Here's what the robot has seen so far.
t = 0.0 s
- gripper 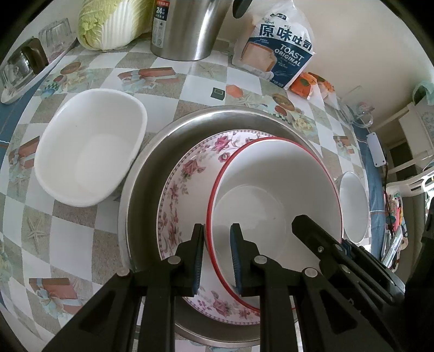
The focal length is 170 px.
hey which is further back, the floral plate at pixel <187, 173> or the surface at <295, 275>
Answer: The floral plate at pixel <187, 173>.
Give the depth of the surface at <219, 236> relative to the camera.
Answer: 132 mm.
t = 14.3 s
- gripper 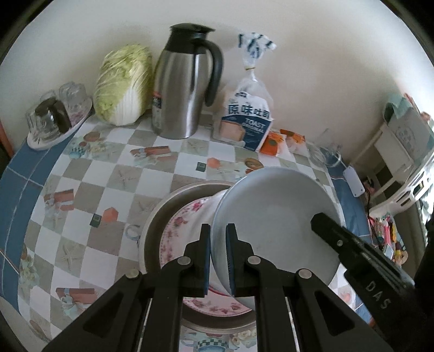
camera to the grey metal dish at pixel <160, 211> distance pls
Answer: 224 mm.
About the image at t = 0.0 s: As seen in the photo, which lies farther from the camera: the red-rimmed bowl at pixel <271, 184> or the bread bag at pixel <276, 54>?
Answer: The bread bag.
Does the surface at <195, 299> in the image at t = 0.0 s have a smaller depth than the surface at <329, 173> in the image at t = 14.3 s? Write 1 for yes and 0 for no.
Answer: 1
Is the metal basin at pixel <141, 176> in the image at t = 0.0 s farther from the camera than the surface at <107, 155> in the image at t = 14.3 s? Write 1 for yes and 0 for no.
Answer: 0
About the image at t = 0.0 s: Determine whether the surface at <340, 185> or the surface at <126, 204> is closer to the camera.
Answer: The surface at <126, 204>.
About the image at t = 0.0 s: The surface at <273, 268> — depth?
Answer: 70 mm.
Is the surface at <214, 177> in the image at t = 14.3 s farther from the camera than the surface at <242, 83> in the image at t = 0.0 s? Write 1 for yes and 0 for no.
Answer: 1
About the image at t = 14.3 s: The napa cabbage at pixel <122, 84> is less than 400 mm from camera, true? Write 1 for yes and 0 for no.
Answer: 1
